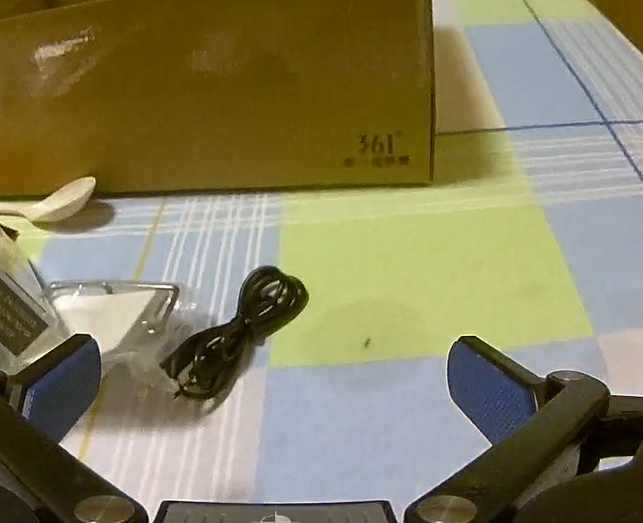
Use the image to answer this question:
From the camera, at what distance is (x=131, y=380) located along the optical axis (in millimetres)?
252

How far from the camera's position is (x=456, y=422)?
0.226m

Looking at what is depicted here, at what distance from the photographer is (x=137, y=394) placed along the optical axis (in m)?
0.247

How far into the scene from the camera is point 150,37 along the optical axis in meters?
0.275

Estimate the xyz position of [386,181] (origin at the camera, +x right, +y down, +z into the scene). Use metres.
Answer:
(0.038, -0.045, 0.335)

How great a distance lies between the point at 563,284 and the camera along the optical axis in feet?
0.891

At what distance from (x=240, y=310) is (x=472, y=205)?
0.144 meters

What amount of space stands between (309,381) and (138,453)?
0.078 m

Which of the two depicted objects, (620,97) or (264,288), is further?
(620,97)

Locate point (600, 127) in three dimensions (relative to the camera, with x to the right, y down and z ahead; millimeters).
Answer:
(193, -87, 362)

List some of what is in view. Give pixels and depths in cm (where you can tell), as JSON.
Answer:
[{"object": "white spoon", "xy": [41, 204], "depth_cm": 34.4}, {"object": "coiled black cable", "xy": [237, 340]}, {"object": "clear pouch", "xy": [112, 311]}, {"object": "open cardboard box", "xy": [184, 83], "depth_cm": 29.4}]

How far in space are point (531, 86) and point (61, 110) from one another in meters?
0.328

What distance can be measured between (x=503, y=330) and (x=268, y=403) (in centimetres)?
10.9

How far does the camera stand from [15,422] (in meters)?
0.074

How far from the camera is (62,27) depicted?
0.271 m

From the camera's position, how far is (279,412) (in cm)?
23.7

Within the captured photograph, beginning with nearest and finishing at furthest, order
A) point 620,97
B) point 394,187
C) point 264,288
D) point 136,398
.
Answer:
1. point 136,398
2. point 264,288
3. point 394,187
4. point 620,97

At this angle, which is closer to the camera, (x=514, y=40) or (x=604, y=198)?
(x=604, y=198)
